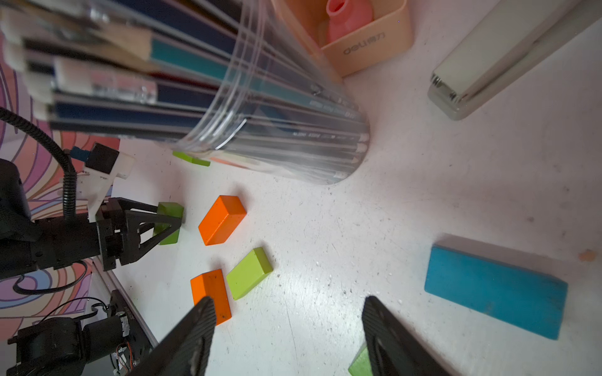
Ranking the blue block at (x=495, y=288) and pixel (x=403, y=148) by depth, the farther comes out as pixel (x=403, y=148).
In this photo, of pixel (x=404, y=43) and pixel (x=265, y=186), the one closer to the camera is pixel (x=404, y=43).
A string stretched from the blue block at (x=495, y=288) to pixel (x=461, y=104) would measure 110 mm.
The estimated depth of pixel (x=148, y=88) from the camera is 62 mm.
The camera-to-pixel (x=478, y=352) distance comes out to 138 mm.
